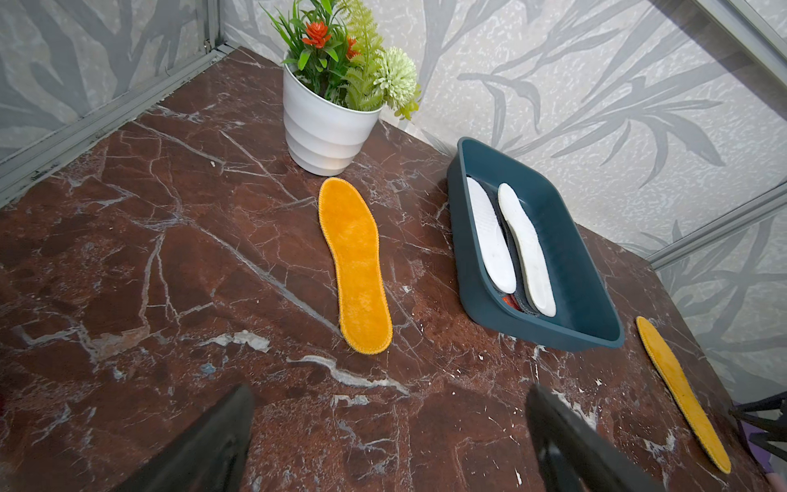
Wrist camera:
Which way should the camera turn, right or left, for the teal storage box near (x=569, y=333) to leave the frame before whatever is at the centre of the current view does? left
A box must be placed so both the white insole near (x=496, y=255) and the yellow insole near (x=348, y=224) are to its left in the image. Which one should it sit just beside, the white insole near (x=496, y=255) or the yellow insole near (x=348, y=224)? the white insole
If you extend the line from the yellow insole near (x=348, y=224) through the white insole near (x=496, y=255) beyond the white insole near (x=496, y=255), does it keep heading left or right horizontally? right
